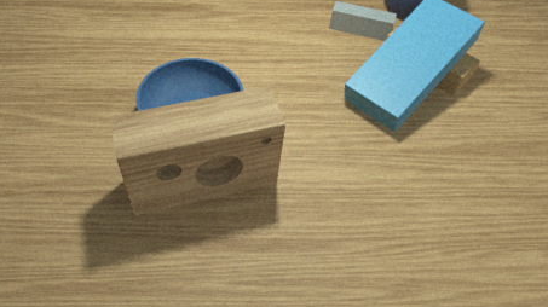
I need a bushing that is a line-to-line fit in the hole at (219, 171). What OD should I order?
~3.6 cm.
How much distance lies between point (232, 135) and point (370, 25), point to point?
~24.1 cm.
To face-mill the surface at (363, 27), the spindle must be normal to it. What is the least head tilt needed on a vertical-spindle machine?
~90°.
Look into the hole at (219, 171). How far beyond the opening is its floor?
~1.6 cm.
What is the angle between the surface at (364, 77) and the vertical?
~73°.
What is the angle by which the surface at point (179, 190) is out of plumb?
~0°.
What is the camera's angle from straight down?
~38°.
